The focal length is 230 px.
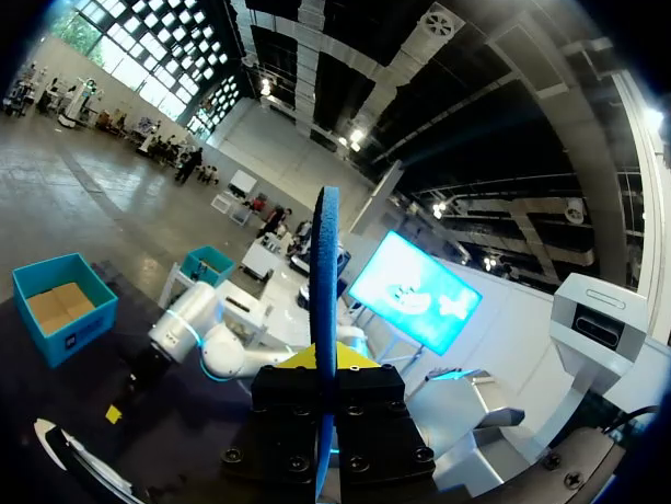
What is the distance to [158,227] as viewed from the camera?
3144 millimetres

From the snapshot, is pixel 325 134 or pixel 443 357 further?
pixel 325 134

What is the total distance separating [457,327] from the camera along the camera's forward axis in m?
1.743

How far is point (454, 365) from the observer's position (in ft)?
8.038

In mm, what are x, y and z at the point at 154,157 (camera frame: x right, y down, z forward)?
(-6797, -3615, 6222)

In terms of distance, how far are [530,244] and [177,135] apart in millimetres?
13535

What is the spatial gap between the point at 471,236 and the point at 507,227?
5.098 feet

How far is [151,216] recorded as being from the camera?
3.234m

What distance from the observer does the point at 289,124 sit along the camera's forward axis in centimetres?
811.9

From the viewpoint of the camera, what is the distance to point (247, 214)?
7.464 metres

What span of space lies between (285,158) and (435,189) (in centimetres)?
565.6

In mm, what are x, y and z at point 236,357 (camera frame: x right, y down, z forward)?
(-212, 228, 431)

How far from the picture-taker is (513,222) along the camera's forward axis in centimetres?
583.6

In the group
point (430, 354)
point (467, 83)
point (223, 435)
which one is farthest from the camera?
point (467, 83)

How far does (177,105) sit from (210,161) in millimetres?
2994

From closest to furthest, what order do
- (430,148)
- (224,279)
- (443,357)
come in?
(224,279), (443,357), (430,148)

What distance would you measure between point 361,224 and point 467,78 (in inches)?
216.81

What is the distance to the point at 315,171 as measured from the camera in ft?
27.278

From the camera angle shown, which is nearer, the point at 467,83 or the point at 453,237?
the point at 467,83

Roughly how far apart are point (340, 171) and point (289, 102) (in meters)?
3.819

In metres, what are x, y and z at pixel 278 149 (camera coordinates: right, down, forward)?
(-2.184, -3.965, 8.158)

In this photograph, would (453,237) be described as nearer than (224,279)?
No

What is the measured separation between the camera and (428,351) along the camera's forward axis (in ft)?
9.973
